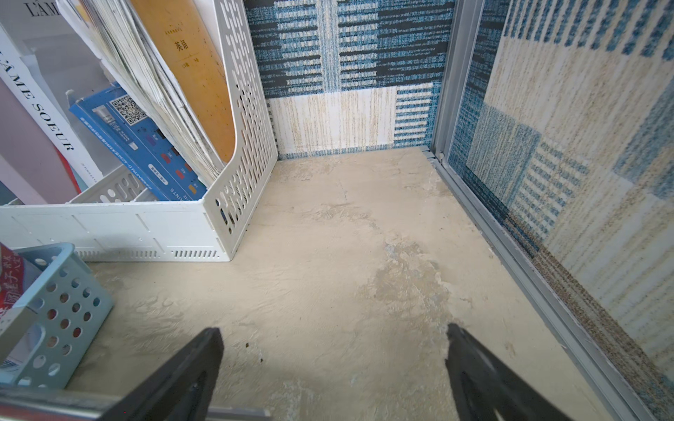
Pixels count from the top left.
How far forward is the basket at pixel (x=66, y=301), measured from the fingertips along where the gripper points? 9.4 centimeters.
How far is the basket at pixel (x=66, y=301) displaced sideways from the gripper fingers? 24.7 centimeters to the left.
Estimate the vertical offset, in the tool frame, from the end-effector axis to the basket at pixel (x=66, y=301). 8.2 centimeters down.
